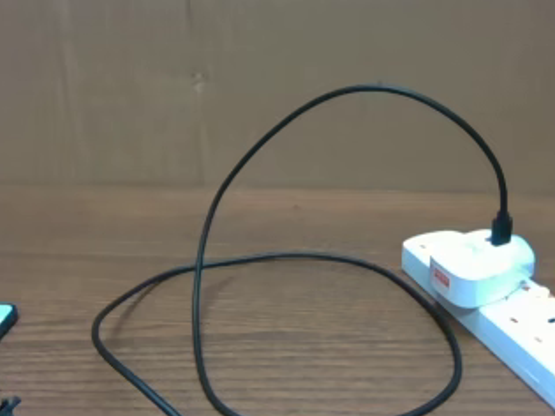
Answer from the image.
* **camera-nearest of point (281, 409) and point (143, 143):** Point (281, 409)
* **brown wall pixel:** (303, 39)
